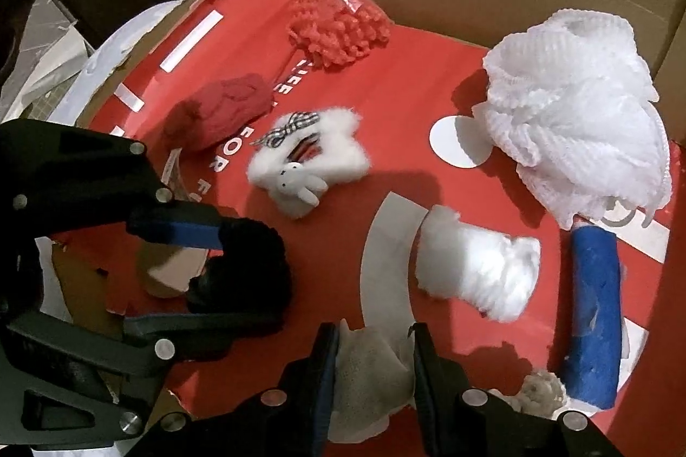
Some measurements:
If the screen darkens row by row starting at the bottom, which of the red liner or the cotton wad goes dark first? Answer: the cotton wad
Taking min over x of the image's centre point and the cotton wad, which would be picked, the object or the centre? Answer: the centre
